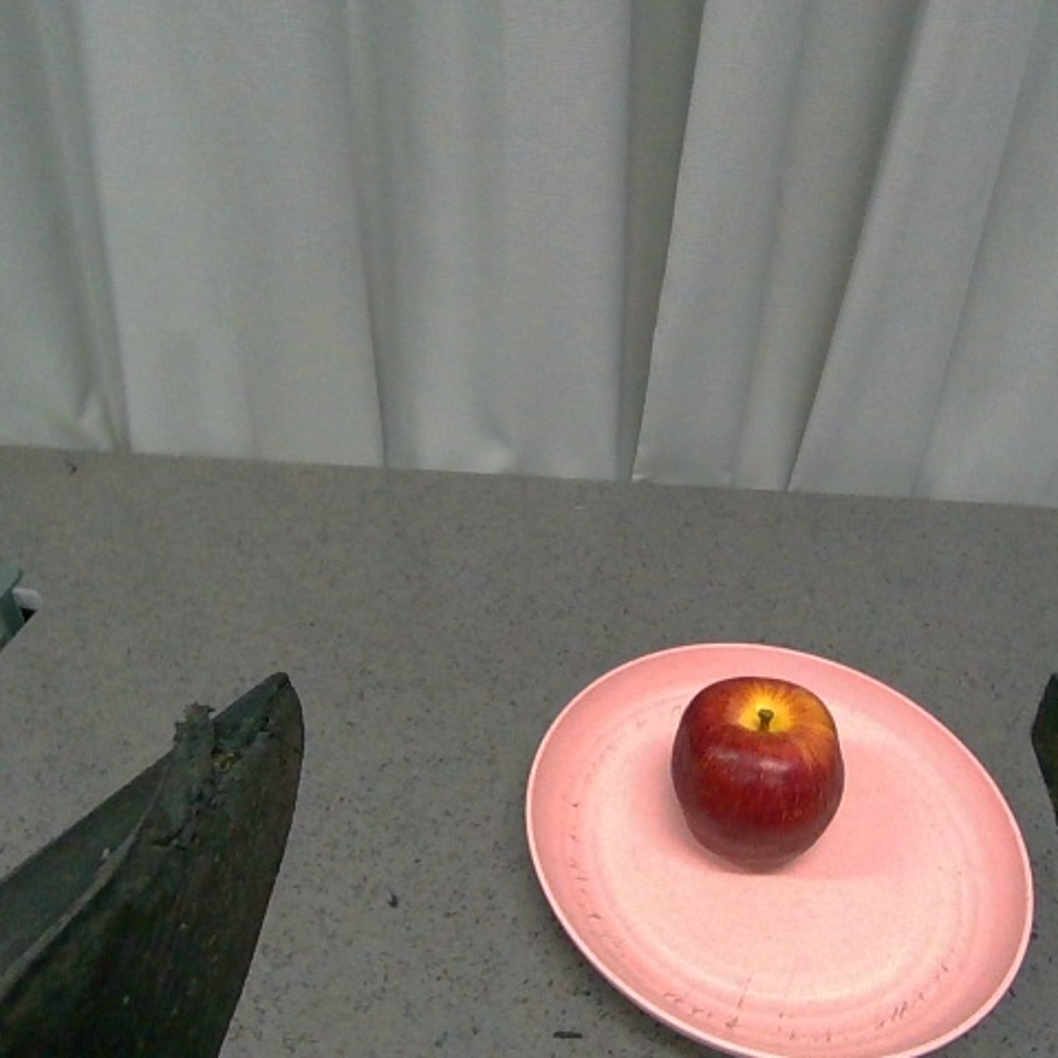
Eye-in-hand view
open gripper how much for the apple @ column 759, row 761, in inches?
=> 2.9 in
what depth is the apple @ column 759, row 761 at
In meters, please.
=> 0.365 m
